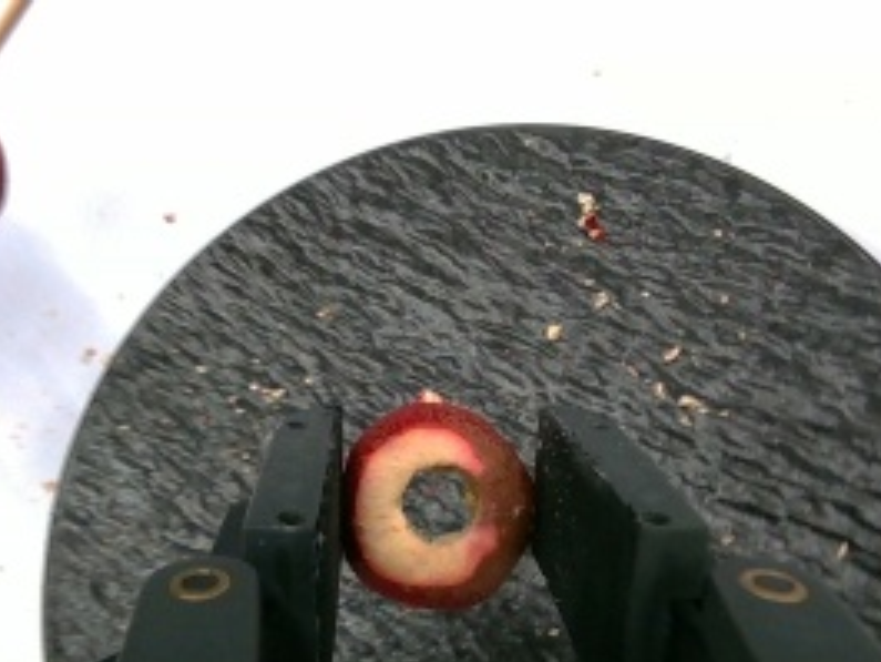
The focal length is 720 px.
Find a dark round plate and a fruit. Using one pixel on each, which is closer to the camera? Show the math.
Dark round plate: at (410, 277), depth ≈ 19.5 cm
Fruit: at (440, 573), depth ≈ 9.4 cm
Depths: 9.4 < 19.5
Closer to the camera: fruit
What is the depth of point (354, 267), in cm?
19.9
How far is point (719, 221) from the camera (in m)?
0.17
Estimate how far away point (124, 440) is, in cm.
19.3
